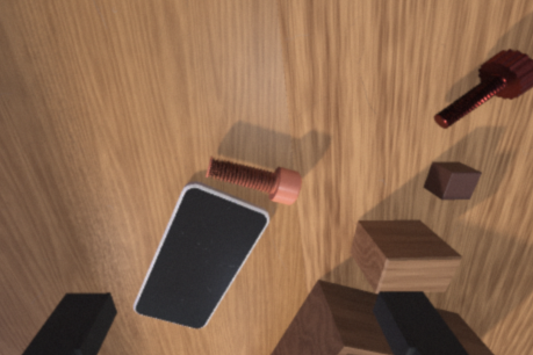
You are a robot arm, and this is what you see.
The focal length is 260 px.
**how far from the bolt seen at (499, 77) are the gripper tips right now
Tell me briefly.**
Approximately 19.8 centimeters.

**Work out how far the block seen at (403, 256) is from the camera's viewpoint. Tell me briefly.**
About 18.0 centimeters from the camera.

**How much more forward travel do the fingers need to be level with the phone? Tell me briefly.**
The phone: 10.4 centimeters.

